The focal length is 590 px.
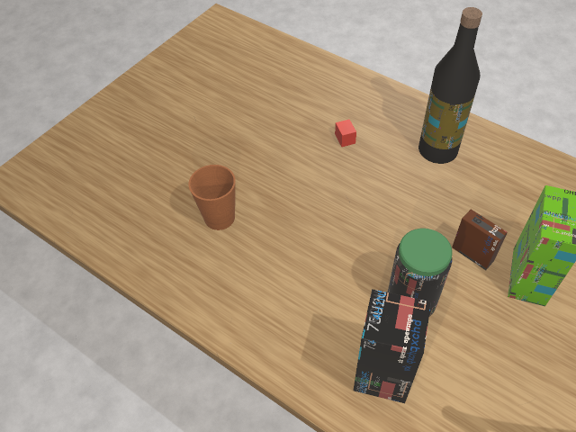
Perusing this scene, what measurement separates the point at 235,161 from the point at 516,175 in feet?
1.729

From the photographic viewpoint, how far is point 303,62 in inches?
50.76

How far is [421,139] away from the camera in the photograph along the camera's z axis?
109.8 cm

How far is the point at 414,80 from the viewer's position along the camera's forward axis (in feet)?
7.126

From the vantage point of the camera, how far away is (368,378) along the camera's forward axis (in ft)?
2.618

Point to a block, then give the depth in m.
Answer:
[346,133], 1.112 m

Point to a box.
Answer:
[479,239]

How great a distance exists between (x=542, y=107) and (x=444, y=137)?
48.13 inches

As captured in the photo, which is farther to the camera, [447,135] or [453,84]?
[447,135]

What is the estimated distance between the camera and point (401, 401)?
0.833m

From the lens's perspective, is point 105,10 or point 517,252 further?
point 105,10

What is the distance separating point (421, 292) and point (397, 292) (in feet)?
0.145

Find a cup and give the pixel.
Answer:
(213, 188)

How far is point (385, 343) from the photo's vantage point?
2.303 feet

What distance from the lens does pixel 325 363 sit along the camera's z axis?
0.877m

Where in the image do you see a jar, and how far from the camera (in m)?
(421, 265), 0.796 m

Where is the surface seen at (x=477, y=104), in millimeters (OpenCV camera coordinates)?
(679, -398, 2085)

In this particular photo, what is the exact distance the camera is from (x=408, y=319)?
71.9 cm

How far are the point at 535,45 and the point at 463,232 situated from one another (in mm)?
1653

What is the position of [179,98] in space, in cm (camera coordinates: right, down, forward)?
(-22.6, -24.4, 123.2)
